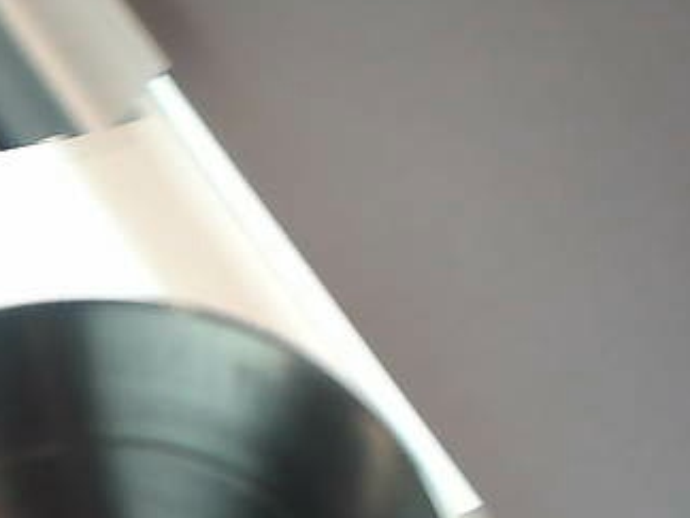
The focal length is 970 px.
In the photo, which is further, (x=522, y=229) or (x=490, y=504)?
(x=490, y=504)

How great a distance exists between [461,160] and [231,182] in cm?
15.9

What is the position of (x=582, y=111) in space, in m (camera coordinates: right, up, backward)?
(0.107, 0.066, -0.465)

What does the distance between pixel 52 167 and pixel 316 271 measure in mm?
164

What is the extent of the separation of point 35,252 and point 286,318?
16.3cm

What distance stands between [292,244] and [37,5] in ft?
0.704

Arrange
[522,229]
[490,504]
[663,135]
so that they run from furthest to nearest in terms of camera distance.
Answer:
[490,504], [522,229], [663,135]

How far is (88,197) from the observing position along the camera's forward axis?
0.542 metres

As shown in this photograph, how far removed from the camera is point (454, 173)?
1.665 feet

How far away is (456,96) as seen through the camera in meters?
0.495

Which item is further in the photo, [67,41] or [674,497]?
[67,41]

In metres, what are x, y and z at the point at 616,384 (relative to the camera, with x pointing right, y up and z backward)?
(0.133, -0.063, -0.494)

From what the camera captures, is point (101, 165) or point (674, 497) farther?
point (101, 165)

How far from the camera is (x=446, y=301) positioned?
53.3 cm

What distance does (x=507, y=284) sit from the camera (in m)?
0.509

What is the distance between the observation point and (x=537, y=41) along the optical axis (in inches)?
18.40

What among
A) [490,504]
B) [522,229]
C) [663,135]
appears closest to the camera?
[663,135]

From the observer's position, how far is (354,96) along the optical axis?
528 millimetres

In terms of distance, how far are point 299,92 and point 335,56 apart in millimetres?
33

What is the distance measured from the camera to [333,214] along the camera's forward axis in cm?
56.0

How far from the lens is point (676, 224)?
0.457m

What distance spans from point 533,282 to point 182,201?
0.219 m

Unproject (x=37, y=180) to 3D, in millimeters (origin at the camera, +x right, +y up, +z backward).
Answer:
(-169, 44, -525)
